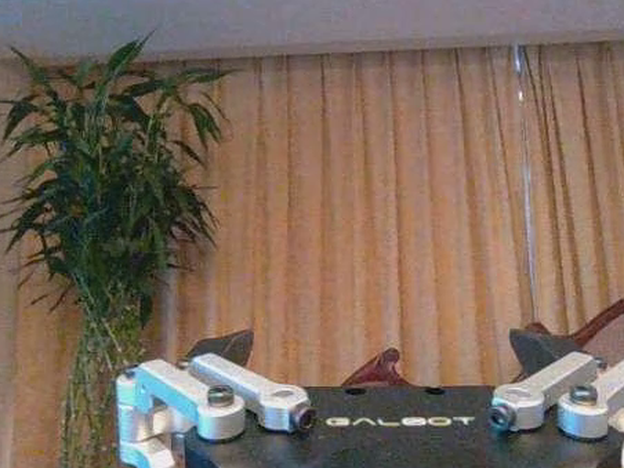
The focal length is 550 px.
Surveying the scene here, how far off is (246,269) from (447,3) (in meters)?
1.524

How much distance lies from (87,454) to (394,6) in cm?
208.6

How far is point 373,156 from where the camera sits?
8.847 feet

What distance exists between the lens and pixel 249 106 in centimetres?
280.9

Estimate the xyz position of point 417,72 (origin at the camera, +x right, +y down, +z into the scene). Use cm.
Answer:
(54.4, -83.0, 272.8)

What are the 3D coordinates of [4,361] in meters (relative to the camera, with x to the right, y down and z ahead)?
(-1.441, 0.597, 2.695)

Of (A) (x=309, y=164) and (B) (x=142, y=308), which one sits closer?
(B) (x=142, y=308)

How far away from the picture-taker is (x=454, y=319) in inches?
101.00

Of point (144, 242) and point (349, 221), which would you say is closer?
point (144, 242)

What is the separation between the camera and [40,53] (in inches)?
104.44

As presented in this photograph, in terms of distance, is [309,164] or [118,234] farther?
[309,164]

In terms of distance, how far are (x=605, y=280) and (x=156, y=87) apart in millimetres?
2207

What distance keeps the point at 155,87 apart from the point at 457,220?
1485 mm

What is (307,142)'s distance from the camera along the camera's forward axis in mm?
2748

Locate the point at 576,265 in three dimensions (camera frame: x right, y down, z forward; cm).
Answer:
(128.4, 15.5, 254.6)

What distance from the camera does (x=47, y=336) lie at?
2.745 metres

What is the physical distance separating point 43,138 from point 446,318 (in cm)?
185.4

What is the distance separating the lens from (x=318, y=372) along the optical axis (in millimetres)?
2608

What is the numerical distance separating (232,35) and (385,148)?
0.900 metres

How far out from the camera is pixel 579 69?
8.727 ft

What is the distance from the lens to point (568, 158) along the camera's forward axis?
260.4 cm
